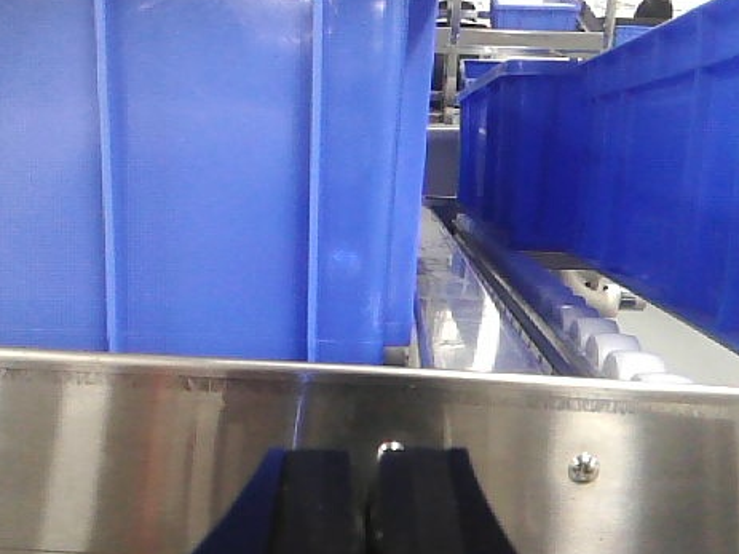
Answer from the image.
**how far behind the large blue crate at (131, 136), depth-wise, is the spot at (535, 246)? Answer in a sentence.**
The depth offset of the spot at (535, 246) relative to the large blue crate at (131, 136) is 18.0 inches.

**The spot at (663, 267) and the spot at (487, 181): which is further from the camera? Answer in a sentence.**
Comparing how far the spot at (663, 267) and the spot at (487, 181) are from the camera, the farther is the spot at (487, 181).

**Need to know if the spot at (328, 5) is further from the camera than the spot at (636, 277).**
no

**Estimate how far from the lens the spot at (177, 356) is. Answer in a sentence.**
The depth at the spot at (177, 356) is 9.7 inches.

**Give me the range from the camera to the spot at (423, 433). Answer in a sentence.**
The camera sees the spot at (423, 433) at a depth of 9.8 inches.

